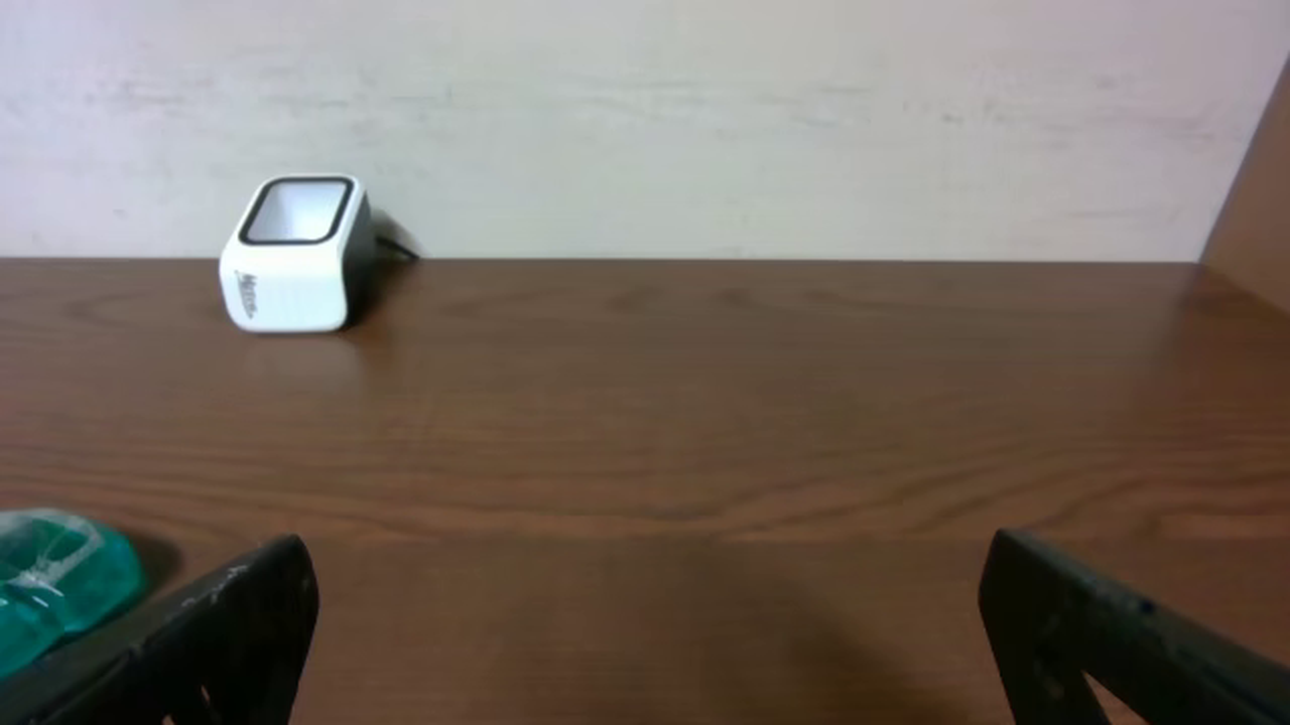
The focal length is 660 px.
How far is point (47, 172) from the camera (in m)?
0.56
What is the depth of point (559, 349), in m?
0.47
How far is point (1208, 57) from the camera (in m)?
0.53
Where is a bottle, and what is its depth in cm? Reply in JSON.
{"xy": [61, 587], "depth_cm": 25.0}
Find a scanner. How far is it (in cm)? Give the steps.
Location: (295, 256)
Edge pixels: (222, 253), (375, 253)
Size in the image = 375 - 222 = 153 px
Physical size ≈ 11.0 cm
Depth = focal length * physical size / size in the image = 660 * 11.0 / 153 = 47.5 cm
